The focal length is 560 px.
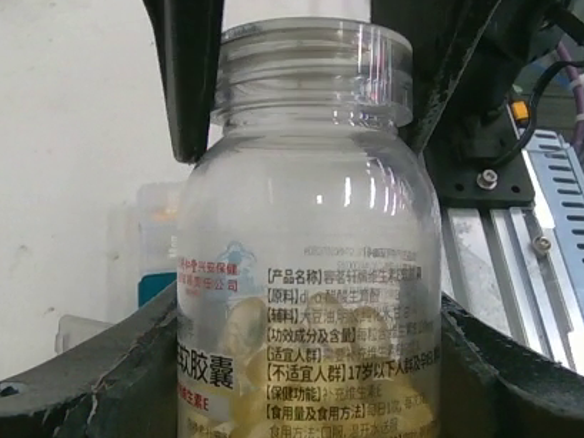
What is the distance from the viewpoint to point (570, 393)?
0.230ft

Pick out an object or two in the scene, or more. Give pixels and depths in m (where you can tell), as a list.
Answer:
- clear pill bottle (309, 303)
- metal frame rail (573, 260): 0.349 m

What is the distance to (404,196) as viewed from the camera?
9.3cm

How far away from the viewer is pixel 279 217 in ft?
0.294

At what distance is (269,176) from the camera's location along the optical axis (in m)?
0.092

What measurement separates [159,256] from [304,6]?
0.844 feet

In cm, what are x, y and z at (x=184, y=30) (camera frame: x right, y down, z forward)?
(-1.7, -3.0, 8.9)

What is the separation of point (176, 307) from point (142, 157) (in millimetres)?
258

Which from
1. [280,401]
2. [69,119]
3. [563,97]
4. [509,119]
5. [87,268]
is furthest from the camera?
[563,97]

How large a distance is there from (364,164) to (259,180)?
1.8 cm

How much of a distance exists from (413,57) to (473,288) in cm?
24.8

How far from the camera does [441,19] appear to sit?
0.099 metres

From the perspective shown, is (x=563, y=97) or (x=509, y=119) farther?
(x=563, y=97)

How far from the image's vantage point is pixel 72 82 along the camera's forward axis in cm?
38.4

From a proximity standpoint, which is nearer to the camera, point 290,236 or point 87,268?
point 290,236

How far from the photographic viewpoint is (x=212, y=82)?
0.320ft

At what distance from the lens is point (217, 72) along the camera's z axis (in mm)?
98

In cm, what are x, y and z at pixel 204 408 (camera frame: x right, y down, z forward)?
(-1.0, 2.2, 6.4)
